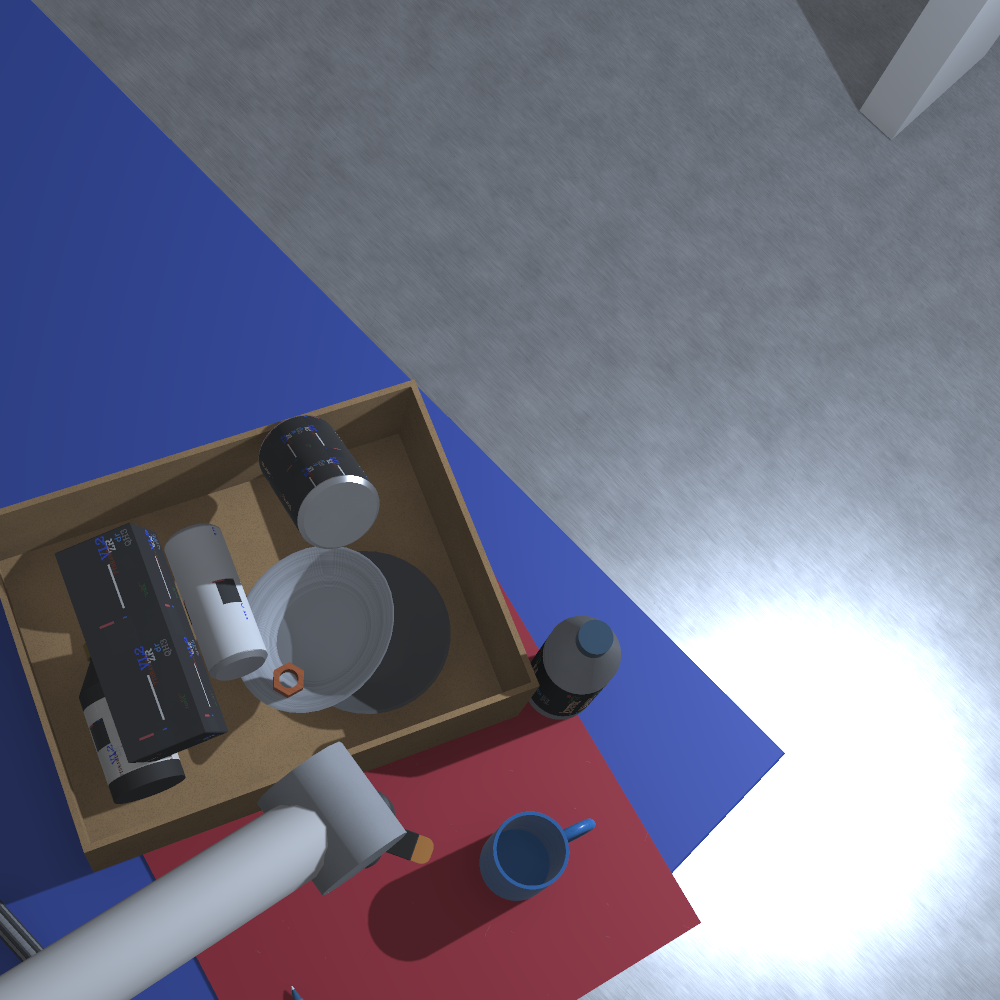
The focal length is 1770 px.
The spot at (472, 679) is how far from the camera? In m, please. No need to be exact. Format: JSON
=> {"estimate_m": 1.6}
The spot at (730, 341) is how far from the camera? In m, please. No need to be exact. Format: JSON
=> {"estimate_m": 2.6}
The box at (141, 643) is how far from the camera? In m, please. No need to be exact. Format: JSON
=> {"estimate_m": 1.4}
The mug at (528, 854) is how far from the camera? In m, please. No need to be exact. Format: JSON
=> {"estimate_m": 1.6}
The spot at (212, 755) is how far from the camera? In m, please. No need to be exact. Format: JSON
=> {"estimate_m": 1.6}
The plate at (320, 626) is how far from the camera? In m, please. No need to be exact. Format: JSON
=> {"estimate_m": 1.6}
